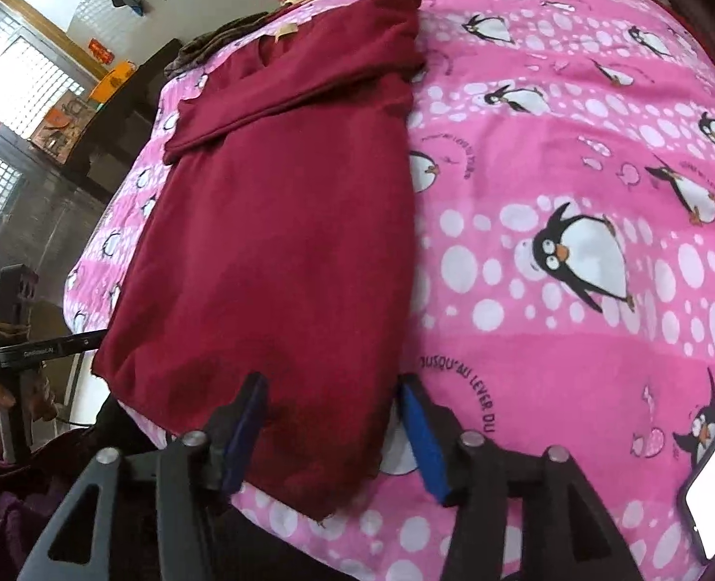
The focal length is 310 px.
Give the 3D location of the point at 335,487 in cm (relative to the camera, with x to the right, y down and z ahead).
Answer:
(-0.7, 7.9, 10.5)

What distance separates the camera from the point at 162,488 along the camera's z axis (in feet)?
0.163

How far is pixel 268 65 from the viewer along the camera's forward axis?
31.7 cm

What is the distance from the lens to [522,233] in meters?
0.127

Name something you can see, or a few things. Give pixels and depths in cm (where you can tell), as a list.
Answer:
- lit phone [713, 478]
- sweater [293, 238]: 17.6 cm

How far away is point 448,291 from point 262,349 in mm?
97

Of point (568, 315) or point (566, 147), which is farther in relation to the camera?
point (566, 147)

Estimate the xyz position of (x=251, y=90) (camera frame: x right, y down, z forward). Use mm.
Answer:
(-118, -237, 287)

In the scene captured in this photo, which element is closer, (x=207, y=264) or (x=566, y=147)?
(x=566, y=147)

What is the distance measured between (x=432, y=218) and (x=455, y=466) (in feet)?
0.391

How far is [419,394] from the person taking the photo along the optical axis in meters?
0.103

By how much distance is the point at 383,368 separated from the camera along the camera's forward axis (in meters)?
0.120

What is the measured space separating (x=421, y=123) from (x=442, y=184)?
0.233 ft

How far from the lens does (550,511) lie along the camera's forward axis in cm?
4.9

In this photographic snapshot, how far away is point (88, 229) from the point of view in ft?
5.480

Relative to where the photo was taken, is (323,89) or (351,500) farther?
(323,89)

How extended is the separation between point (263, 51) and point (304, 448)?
0.499m

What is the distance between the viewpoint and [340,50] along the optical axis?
22.2 centimetres
